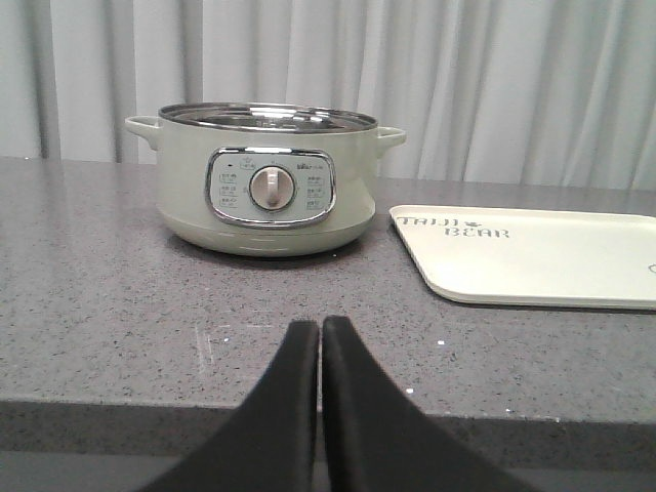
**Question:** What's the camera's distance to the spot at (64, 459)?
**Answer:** Around 12.5 inches.

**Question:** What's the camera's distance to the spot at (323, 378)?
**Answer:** Around 4.4 inches.

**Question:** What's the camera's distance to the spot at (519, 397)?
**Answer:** Around 13.0 inches.

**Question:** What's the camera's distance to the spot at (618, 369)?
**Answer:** Around 14.4 inches.

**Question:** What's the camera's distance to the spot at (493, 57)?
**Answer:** Around 34.0 inches.

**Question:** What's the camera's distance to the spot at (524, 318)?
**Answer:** Around 17.0 inches.

